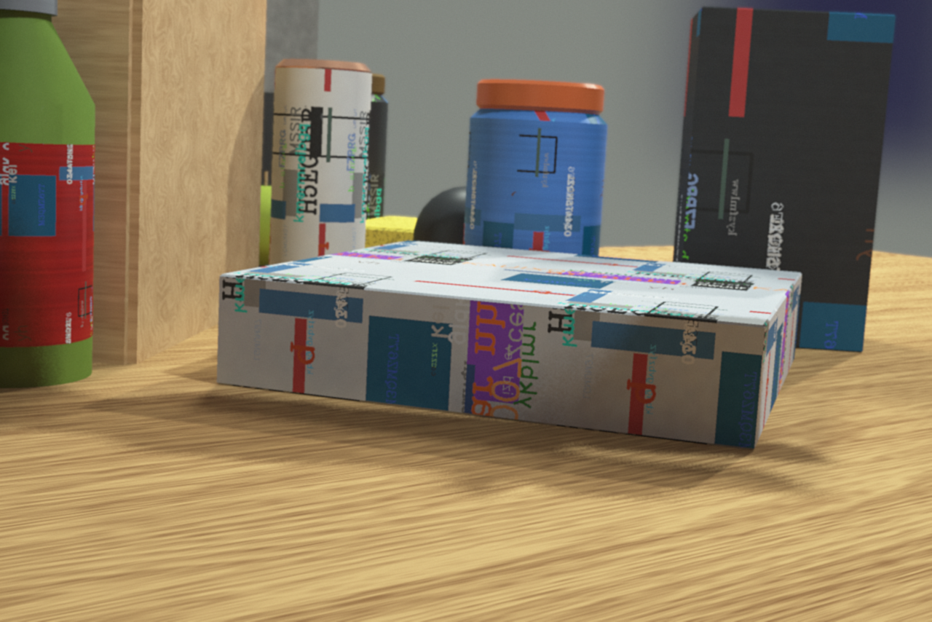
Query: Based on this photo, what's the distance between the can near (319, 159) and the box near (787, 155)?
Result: ~24.4 centimeters
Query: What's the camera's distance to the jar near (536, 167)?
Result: ~64.0 centimeters
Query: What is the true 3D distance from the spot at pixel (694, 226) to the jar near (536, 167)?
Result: ~8.5 centimeters
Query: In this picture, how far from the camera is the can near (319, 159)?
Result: ~67.9 centimeters
